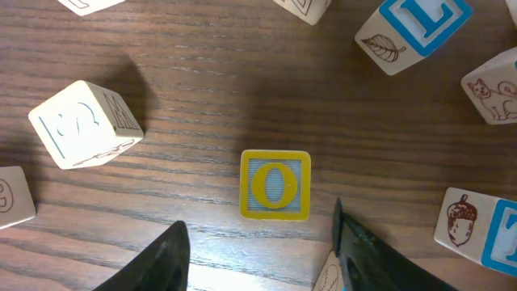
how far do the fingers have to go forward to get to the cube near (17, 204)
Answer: ~0.036 m.
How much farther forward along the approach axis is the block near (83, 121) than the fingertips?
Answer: ~0.035 m.
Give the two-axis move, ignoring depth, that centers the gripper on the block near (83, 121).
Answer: 0.076 m left / 0.033 m up.
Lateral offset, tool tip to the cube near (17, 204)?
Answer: 0.124 m left.
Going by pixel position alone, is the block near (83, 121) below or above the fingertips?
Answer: Above.
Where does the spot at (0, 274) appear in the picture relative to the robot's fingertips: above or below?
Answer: Below.
